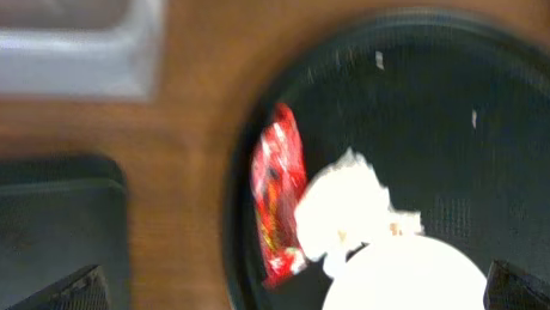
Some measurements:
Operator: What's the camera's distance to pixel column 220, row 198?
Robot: Estimated at 11.6 inches.
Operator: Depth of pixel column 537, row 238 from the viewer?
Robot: It's 12.0 inches away.
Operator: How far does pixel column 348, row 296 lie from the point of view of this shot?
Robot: 10.5 inches or so.
